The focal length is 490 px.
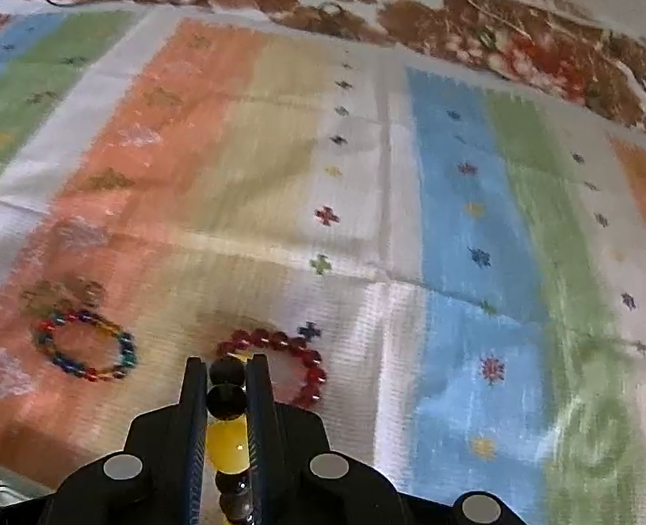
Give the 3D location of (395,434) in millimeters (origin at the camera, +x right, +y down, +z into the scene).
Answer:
(50, 111, 301)

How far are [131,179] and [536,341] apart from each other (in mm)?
373

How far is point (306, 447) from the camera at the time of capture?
87mm

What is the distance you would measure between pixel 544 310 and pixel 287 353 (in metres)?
0.23

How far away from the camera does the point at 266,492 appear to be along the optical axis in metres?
0.07

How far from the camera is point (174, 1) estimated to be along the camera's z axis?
0.67 m

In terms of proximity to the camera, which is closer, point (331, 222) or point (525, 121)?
point (331, 222)

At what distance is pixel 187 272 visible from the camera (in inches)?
13.91

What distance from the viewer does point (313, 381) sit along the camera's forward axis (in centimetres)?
31.3

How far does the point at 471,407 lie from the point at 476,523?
28.0cm

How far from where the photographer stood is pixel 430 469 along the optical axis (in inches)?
11.46

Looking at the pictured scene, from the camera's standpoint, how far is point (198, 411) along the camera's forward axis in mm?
95

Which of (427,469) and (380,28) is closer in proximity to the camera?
(427,469)

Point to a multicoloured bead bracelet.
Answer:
(86, 346)

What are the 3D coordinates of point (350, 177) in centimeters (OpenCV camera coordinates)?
(2.7, -7.9, 45.1)

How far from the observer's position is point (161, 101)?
48.1 centimetres

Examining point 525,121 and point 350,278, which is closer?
point 350,278

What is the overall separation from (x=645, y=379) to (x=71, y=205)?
1.765 ft
